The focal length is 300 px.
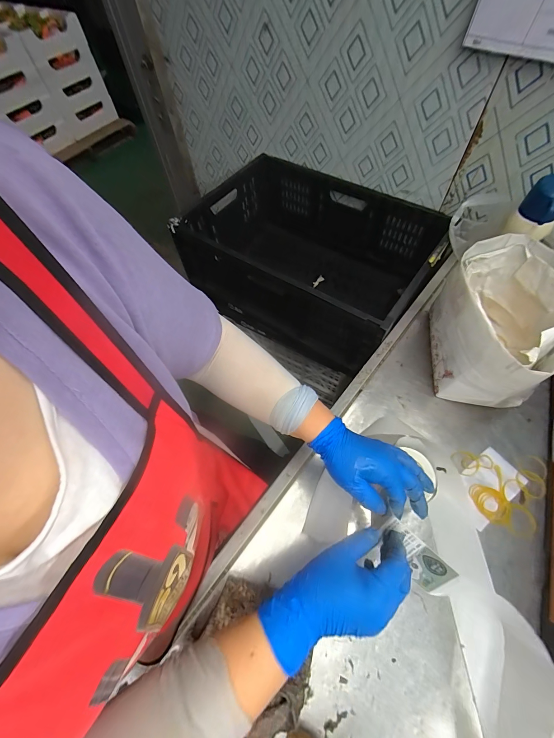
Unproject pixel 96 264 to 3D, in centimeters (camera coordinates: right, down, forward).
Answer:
(-11.8, -6.8, 19.7)

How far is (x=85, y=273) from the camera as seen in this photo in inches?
7.57

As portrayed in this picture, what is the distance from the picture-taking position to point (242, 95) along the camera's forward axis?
81.6 centimetres

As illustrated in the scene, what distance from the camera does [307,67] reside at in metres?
0.690

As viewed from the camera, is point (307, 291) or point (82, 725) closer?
point (82, 725)

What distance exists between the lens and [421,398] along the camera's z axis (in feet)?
1.846

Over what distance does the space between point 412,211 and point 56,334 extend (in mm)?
851

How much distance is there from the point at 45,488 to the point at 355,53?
2.987 feet

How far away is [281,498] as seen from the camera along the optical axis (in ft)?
1.540

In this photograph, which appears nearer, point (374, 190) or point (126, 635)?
point (126, 635)

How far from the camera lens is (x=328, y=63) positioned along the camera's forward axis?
655mm

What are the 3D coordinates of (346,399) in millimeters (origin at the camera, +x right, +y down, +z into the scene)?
(125, 56, 547)

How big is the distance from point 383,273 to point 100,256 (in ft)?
2.840

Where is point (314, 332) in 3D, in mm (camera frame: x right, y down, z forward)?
(89, -86, 716)

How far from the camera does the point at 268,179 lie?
0.947m

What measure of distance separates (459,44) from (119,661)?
3.155ft

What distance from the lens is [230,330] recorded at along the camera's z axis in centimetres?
40.1

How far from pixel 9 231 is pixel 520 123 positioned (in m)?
0.829

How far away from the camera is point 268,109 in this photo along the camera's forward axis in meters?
0.807

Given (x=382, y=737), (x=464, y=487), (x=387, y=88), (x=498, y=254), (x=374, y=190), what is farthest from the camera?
(x=374, y=190)

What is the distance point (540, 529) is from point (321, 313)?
50.3 centimetres

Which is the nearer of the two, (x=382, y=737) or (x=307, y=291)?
(x=382, y=737)

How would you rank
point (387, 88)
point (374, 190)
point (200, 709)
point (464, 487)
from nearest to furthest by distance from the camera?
point (200, 709), point (464, 487), point (387, 88), point (374, 190)
